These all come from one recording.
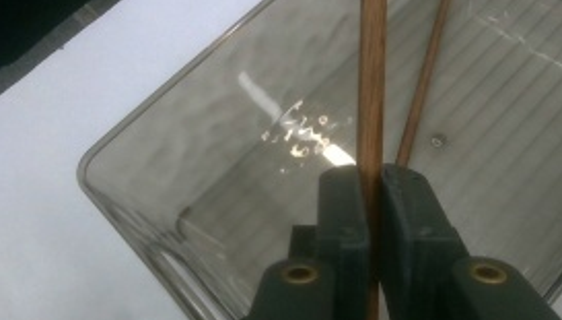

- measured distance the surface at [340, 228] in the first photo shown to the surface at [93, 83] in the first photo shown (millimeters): 266
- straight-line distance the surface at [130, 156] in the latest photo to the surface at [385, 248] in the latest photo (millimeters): 140
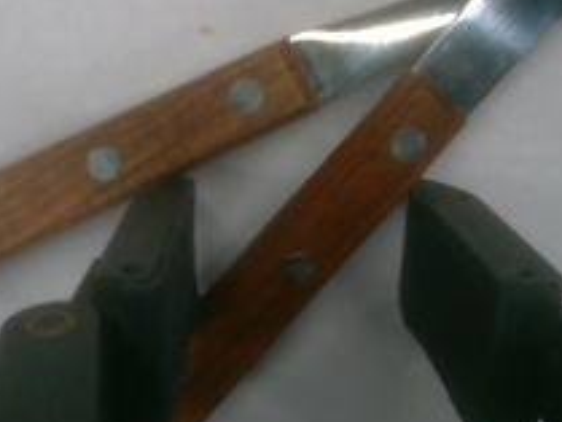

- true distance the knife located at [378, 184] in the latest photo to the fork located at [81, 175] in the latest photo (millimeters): 49
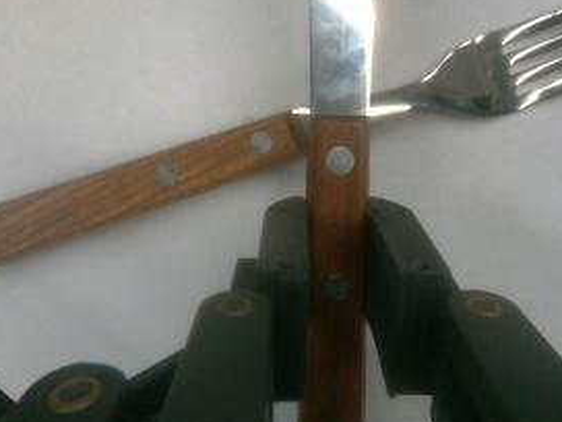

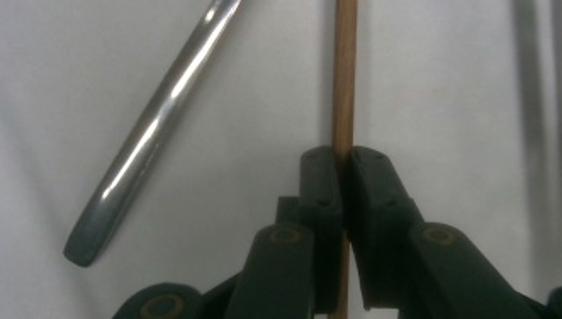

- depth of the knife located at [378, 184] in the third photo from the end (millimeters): 95
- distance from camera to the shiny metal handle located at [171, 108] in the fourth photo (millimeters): 110
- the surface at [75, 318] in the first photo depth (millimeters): 238
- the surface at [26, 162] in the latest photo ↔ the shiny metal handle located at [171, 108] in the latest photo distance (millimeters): 46
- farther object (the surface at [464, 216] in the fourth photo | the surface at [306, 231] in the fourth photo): surface at [464, 216] in the fourth photo
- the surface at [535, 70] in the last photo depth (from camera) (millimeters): 108
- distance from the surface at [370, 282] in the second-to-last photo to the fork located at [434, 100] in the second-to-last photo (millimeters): 72
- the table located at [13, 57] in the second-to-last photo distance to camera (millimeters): 136
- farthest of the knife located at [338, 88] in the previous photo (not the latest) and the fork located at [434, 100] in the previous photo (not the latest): fork
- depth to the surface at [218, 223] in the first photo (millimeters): 237
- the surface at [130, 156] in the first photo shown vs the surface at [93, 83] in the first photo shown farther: surface at [93, 83] in the first photo shown
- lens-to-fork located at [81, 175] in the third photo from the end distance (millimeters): 98
